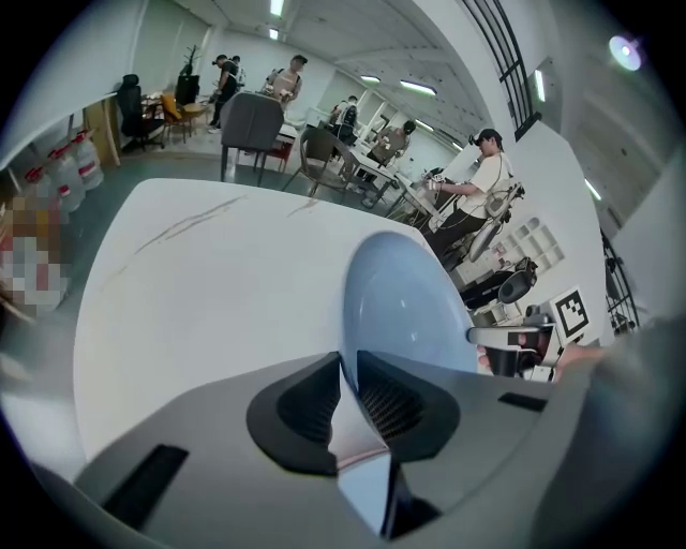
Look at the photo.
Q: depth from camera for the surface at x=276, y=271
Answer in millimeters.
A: ~185 mm
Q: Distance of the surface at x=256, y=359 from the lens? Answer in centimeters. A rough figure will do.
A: ~13 cm
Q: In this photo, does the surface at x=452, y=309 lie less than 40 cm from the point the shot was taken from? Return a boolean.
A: True
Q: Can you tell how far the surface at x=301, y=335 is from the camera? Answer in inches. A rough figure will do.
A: ~6 in
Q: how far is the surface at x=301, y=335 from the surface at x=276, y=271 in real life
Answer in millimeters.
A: ~80 mm
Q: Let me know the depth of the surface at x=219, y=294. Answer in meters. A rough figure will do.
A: ~0.14 m
